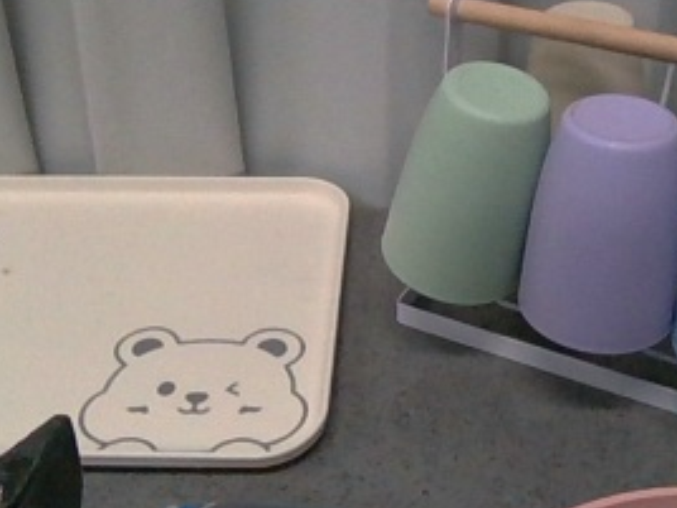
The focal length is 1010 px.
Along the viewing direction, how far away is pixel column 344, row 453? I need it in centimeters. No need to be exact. approximately 50 centimeters
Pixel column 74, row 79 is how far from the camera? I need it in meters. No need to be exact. approximately 0.68 meters
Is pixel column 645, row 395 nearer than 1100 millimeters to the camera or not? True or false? true
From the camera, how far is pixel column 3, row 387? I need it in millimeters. approximately 551 millimeters
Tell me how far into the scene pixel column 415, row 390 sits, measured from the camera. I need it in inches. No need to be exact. approximately 21 inches
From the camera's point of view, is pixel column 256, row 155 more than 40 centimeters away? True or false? true
